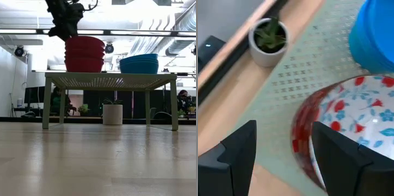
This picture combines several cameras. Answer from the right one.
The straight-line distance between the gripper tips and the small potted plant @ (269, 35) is 25.6 cm.
